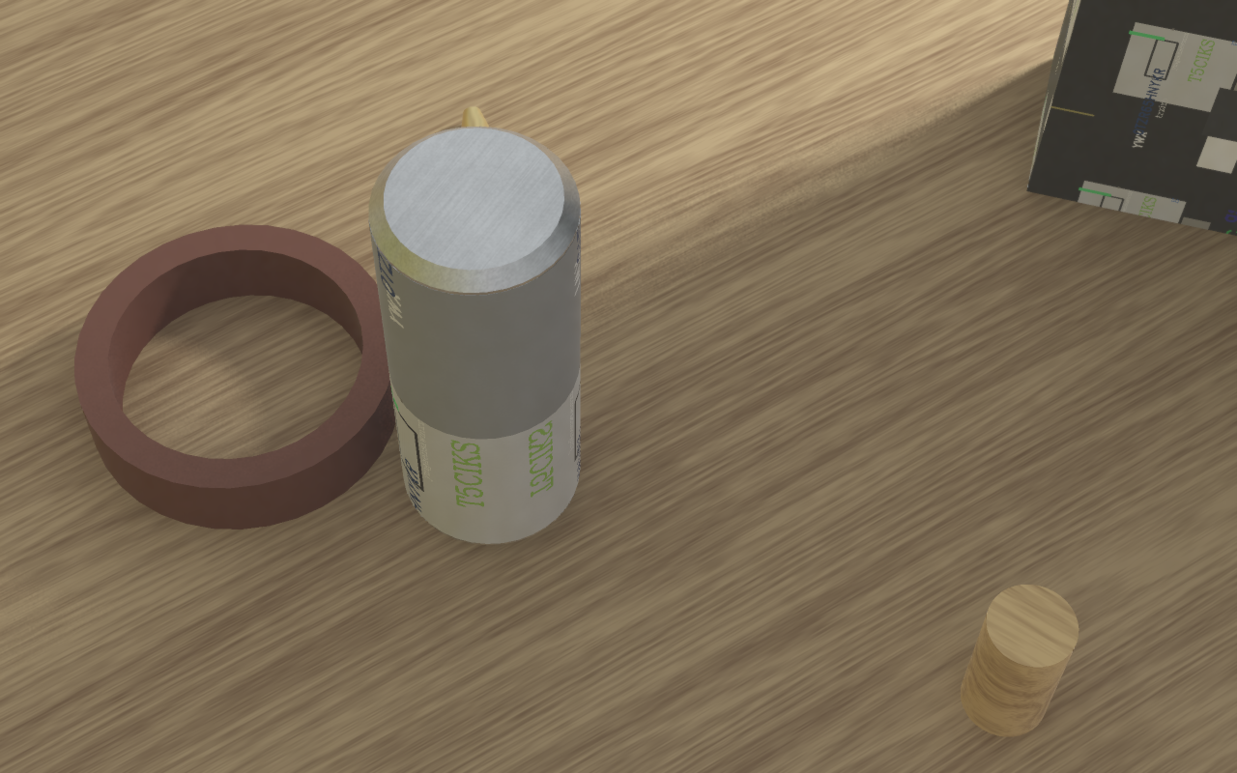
the cylinder at x=1019, y=660 camera range ... 55 cm
the can at x=482, y=329 camera range ... 52 cm
the spot at pixel x=194, y=269 camera range ... 64 cm
the spot at pixel x=1112, y=61 camera range ... 63 cm
the spot at pixel x=821, y=531 camera range ... 62 cm
the spot at pixel x=1033, y=214 camera range ... 69 cm
